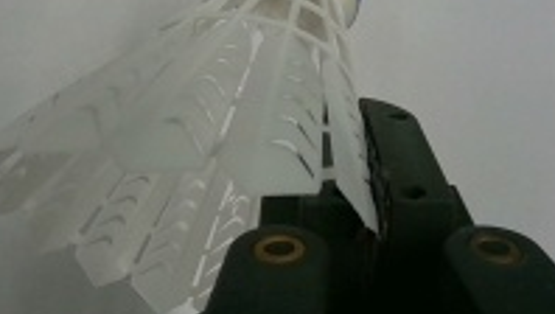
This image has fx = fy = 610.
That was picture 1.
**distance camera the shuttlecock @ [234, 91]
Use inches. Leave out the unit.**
3.7

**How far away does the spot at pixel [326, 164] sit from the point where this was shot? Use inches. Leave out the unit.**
3.8

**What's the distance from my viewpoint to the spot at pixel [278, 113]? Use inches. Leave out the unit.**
3.7

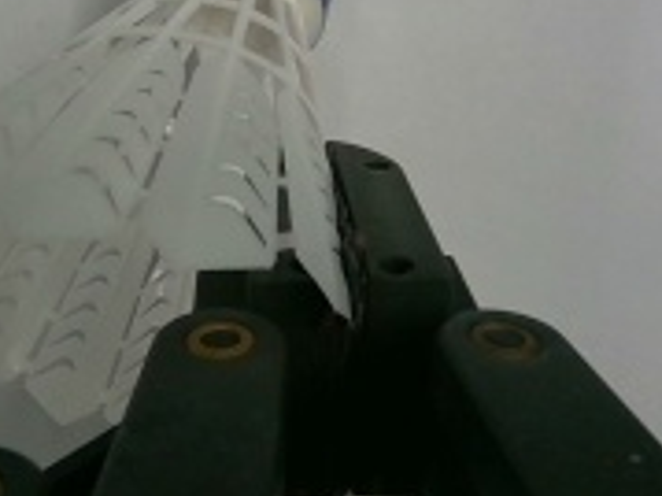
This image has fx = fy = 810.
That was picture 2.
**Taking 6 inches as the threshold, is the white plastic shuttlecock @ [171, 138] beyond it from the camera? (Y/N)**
N

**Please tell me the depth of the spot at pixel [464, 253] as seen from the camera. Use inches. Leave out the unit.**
6.4

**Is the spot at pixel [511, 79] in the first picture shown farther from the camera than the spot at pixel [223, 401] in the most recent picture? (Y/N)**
Y

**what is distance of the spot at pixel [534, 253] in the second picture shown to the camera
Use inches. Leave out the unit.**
6.6

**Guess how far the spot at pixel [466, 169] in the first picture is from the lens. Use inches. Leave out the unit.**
8.0

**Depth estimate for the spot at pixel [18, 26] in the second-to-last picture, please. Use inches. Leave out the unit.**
7.1

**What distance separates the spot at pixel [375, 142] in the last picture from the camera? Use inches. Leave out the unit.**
6.1

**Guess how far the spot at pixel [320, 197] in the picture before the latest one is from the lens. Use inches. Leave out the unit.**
3.6

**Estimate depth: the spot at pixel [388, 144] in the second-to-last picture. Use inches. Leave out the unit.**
3.9

